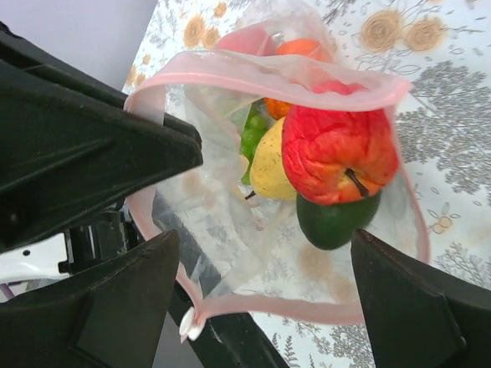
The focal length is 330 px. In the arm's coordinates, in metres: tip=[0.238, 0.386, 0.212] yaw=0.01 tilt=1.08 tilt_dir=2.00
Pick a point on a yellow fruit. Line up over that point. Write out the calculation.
Yellow fruit: at (270, 183)
Where the gripper would land: (343, 231)
Gap right in the picture ≈ -0.081 m
Gap up in the picture ≈ 0.038 m
Picture right, in the arm's axes = (cos(yaw), sin(yaw)) = (cos(0.01), sin(0.01)) = (1.000, 0.010)
Picture up, in the arm's axes = (-sin(yaw), cos(yaw)) = (-0.010, 1.000)
Move = gap right × picture right + gap up × picture up = -0.081 × (1.000, 0.010) + 0.038 × (-0.010, 1.000) = (-0.081, 0.037) m
Target = tip + move = (0.238, 0.386) + (-0.081, 0.037) = (0.157, 0.423) m
Length of the move = √((-0.081)² + 0.037²) = 0.089 m
Lined up to begin with (within 0.02 m)? 0.089 ≥ 0.02, so no
